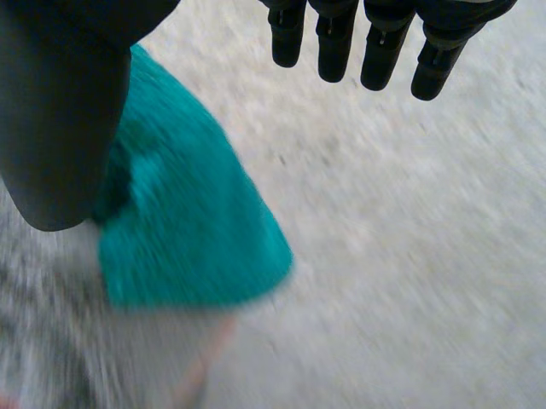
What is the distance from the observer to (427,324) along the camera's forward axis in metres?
0.583

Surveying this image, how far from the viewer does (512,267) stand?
22.68 inches

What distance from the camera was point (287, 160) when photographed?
0.573m

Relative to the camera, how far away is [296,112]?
0.569 metres

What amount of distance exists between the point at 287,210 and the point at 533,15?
525 mm

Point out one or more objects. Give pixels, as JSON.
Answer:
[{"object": "teal cloth", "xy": [191, 226]}]

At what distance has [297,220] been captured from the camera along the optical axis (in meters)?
0.577

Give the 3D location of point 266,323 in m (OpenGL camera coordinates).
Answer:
(-0.006, -0.212, -0.584)

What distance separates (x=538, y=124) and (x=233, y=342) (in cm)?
64.4

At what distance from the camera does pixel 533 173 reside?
56.9cm

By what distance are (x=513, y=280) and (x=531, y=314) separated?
6.9 cm

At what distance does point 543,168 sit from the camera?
1.865ft

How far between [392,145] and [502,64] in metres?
0.228

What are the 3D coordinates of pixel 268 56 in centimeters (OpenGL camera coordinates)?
(-0.3, 24.5, -56.5)

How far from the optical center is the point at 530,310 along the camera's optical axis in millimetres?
579
